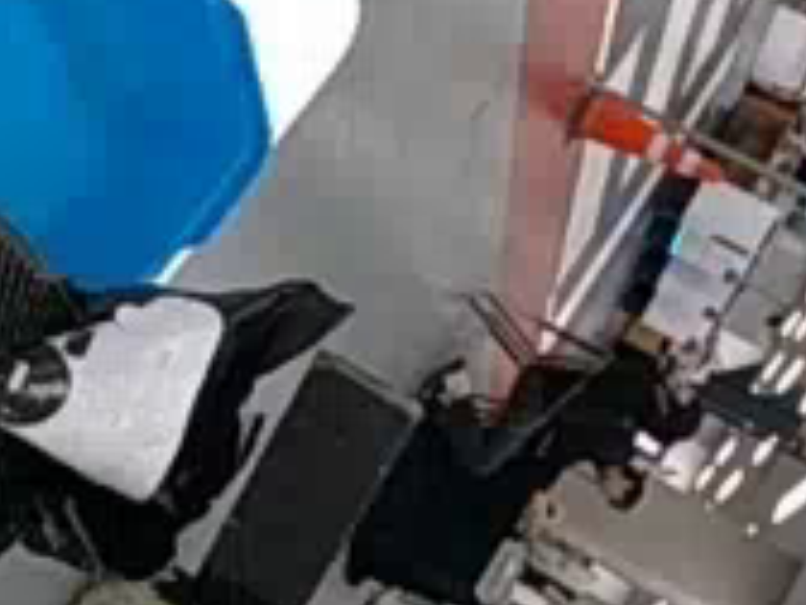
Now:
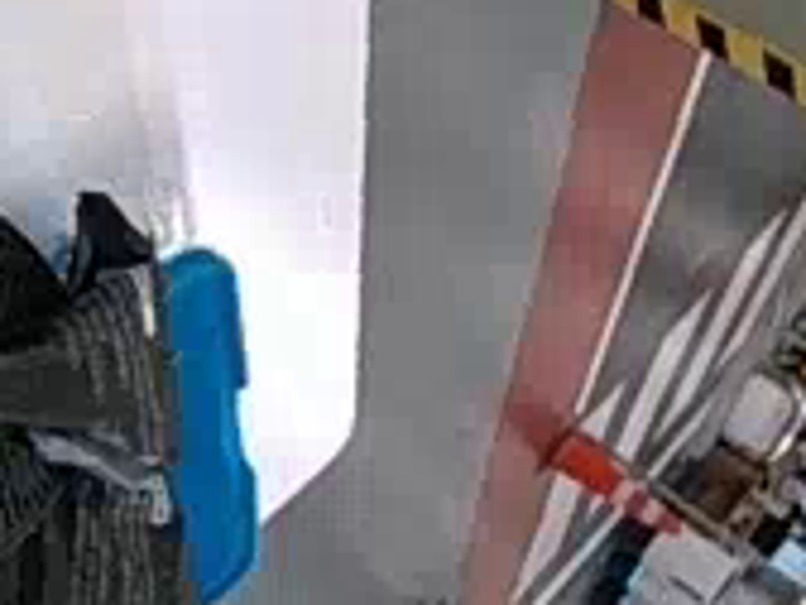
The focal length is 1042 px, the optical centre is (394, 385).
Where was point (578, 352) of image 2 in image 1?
[588, 12]
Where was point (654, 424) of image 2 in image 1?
[680, 76]
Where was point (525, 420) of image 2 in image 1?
[544, 91]
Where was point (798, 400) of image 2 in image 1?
out of view
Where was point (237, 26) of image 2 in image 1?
out of view
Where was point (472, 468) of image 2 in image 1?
[497, 149]
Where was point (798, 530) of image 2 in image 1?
out of view
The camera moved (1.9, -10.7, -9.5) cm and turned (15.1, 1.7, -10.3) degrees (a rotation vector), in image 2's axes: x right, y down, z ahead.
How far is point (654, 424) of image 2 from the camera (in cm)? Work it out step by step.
Match in image 1: (680, 76)
Lens distortion: small
Without the rotation = (680, 76) rotated by (-15.1, -1.7, 10.3) degrees = (662, 409)
Disparity in y = 409 − 424 = -15 px
Pixels from centre = 409 − 385 = 24 px
Depth = (focal length × move down − pixels from centre × move ahead) / disparity = (1042 × (-10.7) − 24 × (-9.5)) / (-15) = (-11149.4 − (-228)) / (-15) = -10921.4 / (-15) = 728.1 cm
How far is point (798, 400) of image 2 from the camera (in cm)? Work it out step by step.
Match in image 1: out of view, so can't triangulate
Estimated depth ≈ 958.2 cm
